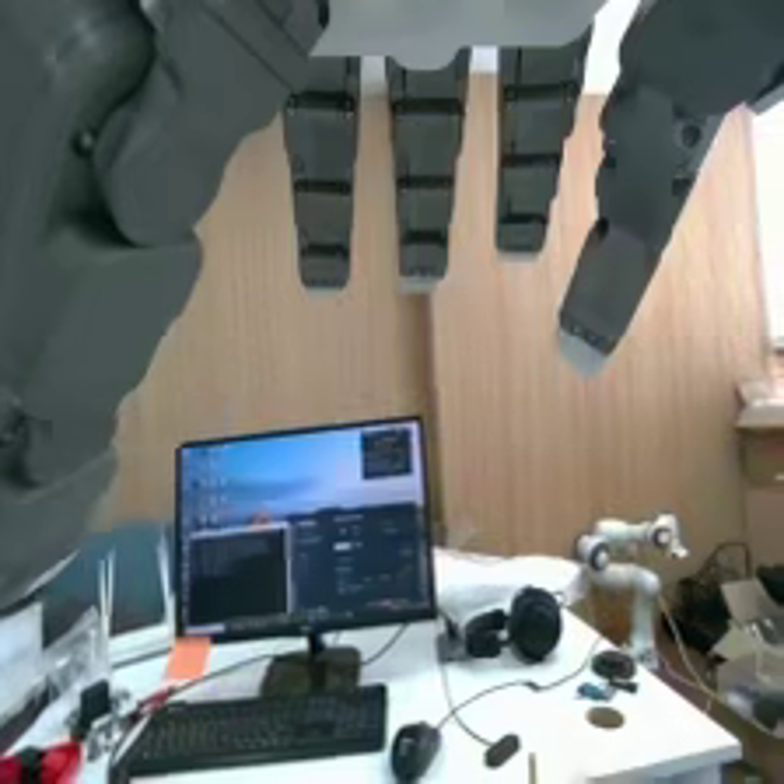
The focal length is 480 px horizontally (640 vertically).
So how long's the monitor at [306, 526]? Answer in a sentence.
The longest visible dimension of the monitor at [306, 526] is 21.0 inches.

